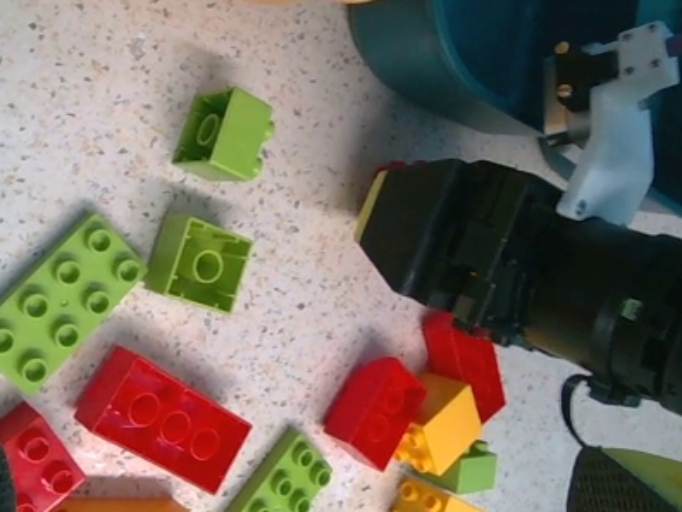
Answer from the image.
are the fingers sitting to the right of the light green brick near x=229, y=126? yes
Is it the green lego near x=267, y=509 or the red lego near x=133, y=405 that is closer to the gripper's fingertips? the red lego
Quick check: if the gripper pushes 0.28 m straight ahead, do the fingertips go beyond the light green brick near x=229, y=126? yes
